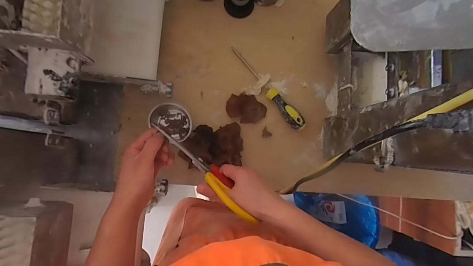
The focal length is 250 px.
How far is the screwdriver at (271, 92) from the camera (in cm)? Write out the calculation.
Edges: (231, 48), (303, 127)
True size across the view: about 22.3 cm
Size in pixels = sqrt((303 - 231)^2 + (127 - 48)^2) = 107 px
Depth = focal length * true size / size in pixels = 250 * 22.3 / 107 = 52.1 cm
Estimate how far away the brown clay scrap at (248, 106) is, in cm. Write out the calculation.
Edges: (225, 108), (266, 108)
True size across the view: about 8.6 cm
Size in pixels = 266 - 225 = 41 px
Depth = focal length * true size / size in pixels = 250 * 8.6 / 41 = 52.4 cm
